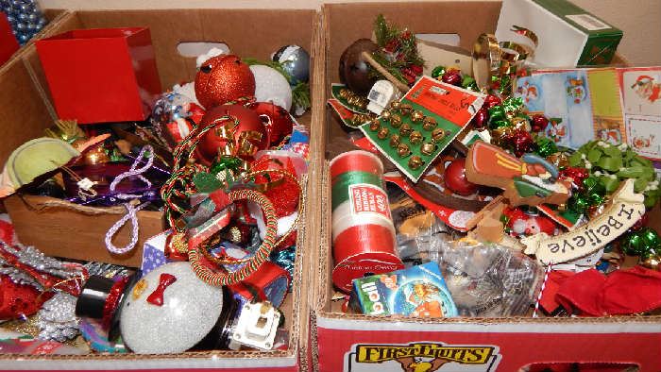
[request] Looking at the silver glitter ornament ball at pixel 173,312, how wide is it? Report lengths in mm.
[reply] 102
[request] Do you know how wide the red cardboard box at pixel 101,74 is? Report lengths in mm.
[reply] 128
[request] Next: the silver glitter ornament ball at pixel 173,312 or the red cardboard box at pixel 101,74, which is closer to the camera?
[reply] silver glitter ornament ball
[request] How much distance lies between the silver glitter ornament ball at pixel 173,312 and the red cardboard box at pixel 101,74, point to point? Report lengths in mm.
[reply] 395
